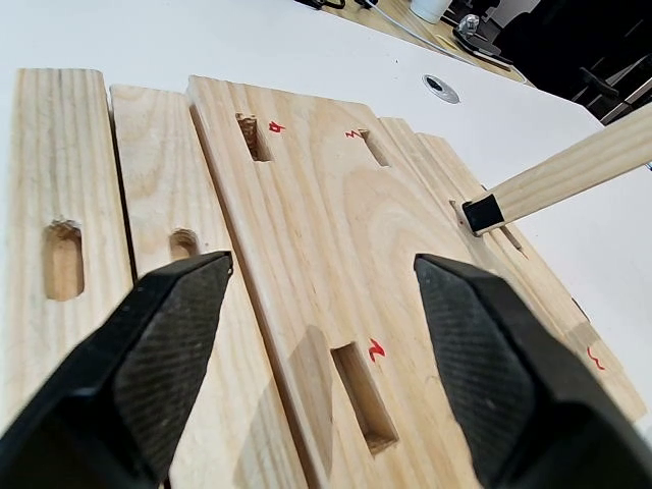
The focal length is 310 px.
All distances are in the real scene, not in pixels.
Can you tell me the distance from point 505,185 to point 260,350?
0.565 ft

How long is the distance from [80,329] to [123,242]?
1.31 inches

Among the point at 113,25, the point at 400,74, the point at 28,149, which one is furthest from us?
the point at 400,74

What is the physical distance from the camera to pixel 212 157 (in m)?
0.150

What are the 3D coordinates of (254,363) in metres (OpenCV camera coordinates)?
(-0.024, 0.038, 0.106)

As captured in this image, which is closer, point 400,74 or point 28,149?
point 28,149

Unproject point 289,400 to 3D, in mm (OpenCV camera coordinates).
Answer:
(-11, 50, 104)

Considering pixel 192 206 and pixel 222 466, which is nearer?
pixel 222 466

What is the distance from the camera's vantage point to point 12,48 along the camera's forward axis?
0.545ft

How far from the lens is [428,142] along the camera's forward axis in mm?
262

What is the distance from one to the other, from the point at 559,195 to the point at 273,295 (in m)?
0.164

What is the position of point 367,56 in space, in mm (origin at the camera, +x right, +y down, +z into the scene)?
(53, -237, 374)

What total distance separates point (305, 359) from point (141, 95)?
15.2 cm

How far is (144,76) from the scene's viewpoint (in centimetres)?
19.6

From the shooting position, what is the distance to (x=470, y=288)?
6.9cm

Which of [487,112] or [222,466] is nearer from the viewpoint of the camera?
[222,466]

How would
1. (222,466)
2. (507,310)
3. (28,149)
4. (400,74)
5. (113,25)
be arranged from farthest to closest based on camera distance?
(400,74) > (113,25) > (28,149) > (222,466) > (507,310)

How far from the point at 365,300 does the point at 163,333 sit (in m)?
0.091

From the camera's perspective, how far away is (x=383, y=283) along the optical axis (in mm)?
147

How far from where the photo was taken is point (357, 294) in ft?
0.450

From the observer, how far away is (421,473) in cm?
10.6

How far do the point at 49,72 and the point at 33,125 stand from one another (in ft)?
0.129

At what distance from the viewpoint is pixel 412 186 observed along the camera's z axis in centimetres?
20.7
